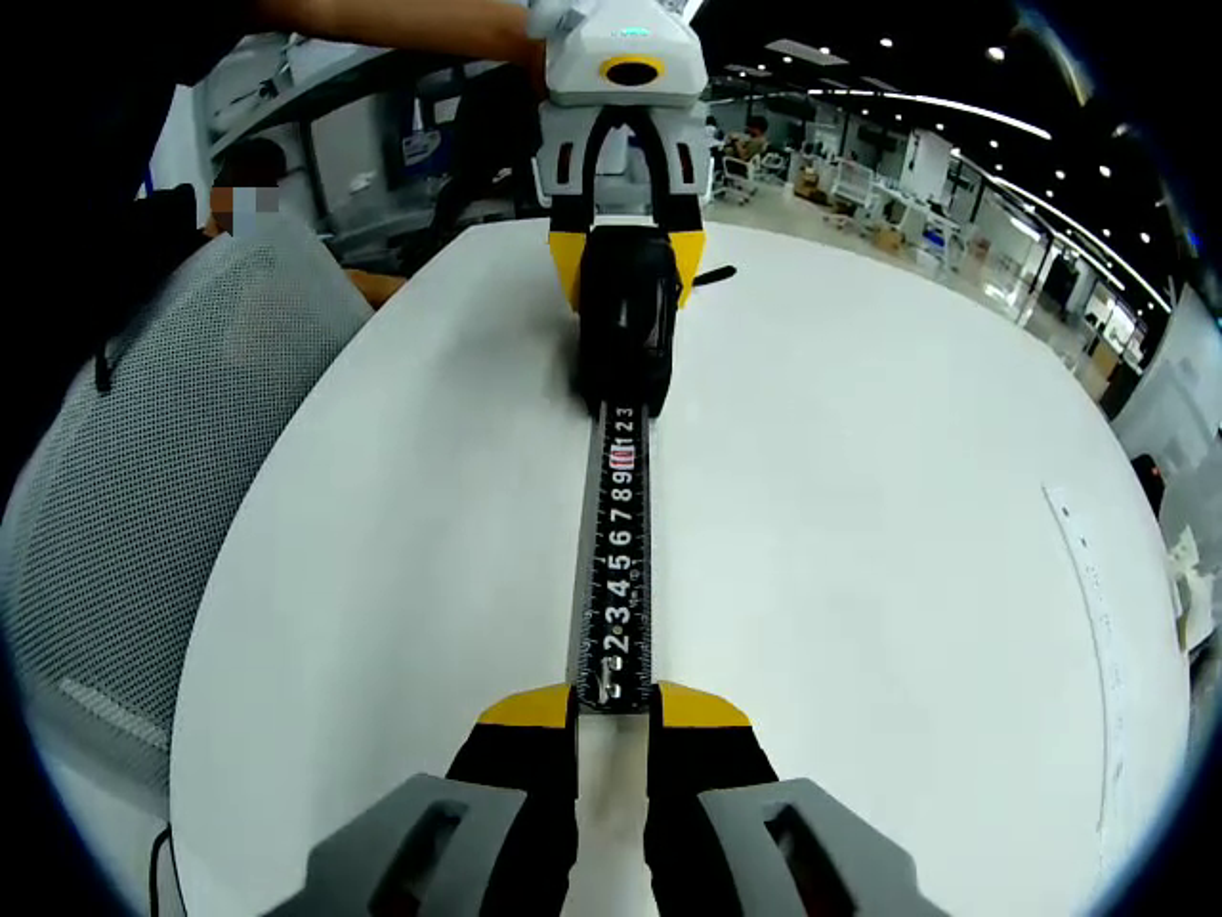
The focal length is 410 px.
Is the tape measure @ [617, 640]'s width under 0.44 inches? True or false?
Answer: False
